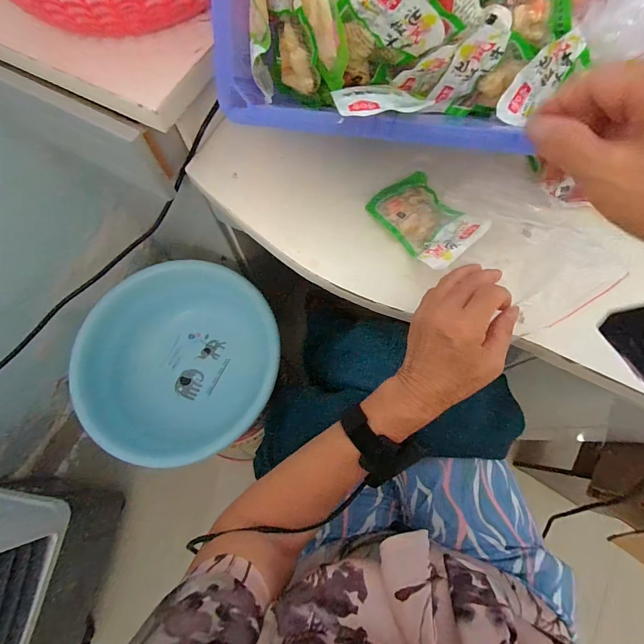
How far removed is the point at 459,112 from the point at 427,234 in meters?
0.118

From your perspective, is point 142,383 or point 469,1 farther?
point 142,383

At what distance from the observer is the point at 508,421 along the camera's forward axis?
16.90 inches

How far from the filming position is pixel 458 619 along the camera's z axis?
236 mm

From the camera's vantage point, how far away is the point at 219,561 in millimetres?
273

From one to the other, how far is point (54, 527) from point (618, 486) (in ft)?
3.062

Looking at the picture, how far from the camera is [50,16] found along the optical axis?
34.8 cm

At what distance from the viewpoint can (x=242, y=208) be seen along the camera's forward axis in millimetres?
426

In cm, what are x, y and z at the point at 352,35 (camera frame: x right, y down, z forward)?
(2.5, -24.1, 29.4)

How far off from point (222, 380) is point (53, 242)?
1.266ft

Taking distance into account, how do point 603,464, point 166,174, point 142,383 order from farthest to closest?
point 142,383, point 603,464, point 166,174

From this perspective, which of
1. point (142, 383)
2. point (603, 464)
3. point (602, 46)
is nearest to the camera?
point (602, 46)

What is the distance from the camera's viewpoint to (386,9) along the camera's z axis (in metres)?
0.270

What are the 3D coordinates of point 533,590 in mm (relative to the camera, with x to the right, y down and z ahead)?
(230, 292, 379)

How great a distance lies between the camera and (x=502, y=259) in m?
0.357

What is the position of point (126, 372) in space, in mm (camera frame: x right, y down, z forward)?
(-378, 98, 673)

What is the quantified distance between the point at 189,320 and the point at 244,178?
416 mm

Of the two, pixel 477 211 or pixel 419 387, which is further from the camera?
pixel 477 211

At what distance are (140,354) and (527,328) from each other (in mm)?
673

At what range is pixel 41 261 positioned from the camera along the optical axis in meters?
0.585

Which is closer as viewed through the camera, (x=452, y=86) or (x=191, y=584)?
(x=191, y=584)

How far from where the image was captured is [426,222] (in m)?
0.385

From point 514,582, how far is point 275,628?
0.274m
